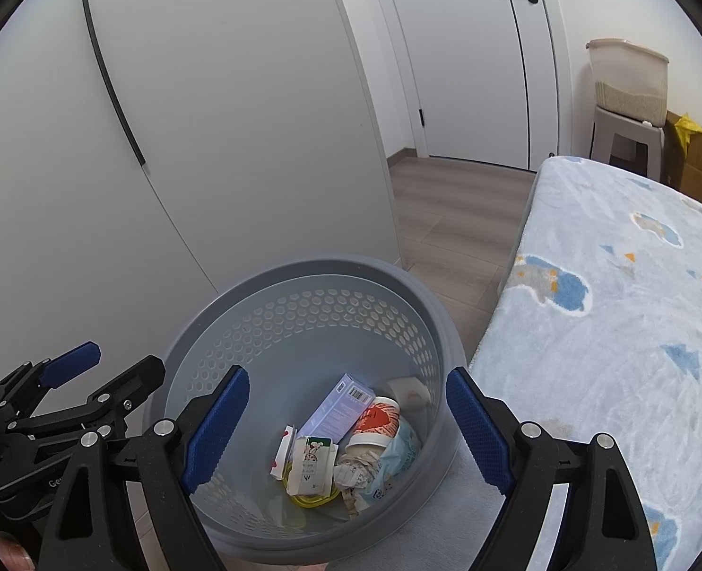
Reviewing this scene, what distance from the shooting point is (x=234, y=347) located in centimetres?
29.8

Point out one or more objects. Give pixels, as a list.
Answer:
- bed [609,307]

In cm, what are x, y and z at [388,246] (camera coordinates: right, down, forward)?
(10.8, -11.4, 83.3)

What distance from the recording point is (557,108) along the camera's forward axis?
0.885 meters

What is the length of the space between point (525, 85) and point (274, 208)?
51.00 inches

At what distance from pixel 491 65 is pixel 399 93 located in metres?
0.581

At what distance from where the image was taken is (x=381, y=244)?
803mm

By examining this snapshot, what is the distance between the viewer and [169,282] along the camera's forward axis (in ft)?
1.335

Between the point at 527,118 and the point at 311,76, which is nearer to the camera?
the point at 311,76

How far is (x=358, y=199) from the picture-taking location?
0.677m

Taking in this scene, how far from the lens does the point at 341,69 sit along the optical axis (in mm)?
499

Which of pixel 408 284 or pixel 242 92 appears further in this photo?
pixel 242 92

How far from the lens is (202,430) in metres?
0.070

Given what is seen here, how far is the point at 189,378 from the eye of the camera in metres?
0.247

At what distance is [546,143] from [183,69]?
57.58 inches

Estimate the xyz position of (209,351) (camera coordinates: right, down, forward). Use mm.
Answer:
(-149, 69, 275)

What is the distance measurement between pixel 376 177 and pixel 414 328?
21.99 inches

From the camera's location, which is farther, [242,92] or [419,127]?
[419,127]
